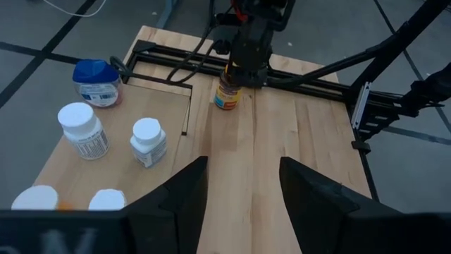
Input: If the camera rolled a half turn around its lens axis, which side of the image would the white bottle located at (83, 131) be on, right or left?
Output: right
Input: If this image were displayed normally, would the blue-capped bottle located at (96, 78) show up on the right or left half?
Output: left
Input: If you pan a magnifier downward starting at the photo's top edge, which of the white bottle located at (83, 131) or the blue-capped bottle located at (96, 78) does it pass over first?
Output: the blue-capped bottle
